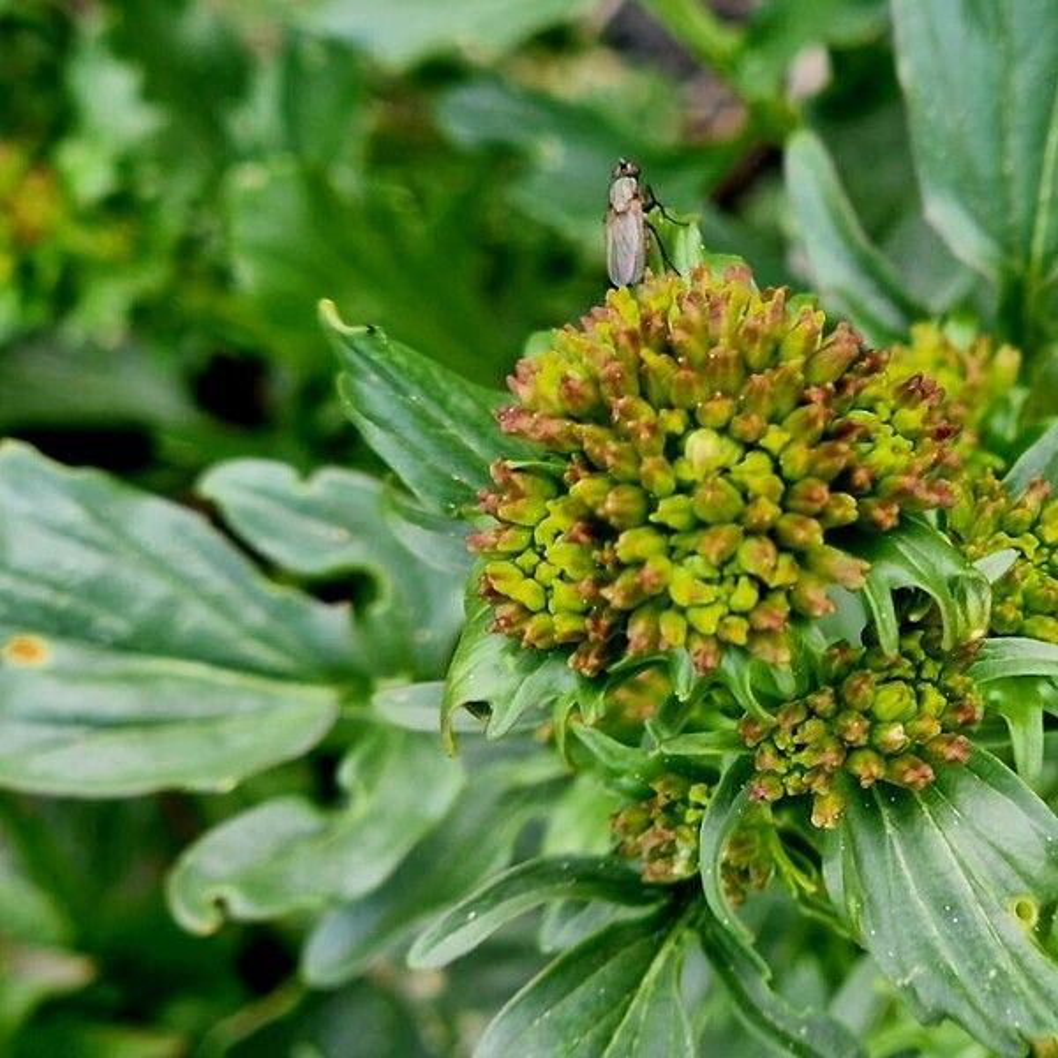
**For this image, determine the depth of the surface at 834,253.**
It's roughly 173 millimeters from the lens.

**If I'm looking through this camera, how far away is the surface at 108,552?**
181 millimeters.

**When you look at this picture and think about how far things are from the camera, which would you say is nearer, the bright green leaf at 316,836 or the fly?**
The fly is closest.

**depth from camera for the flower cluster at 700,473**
I'd estimate 133 millimeters.

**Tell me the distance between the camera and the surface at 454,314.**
The depth is 223 millimeters.

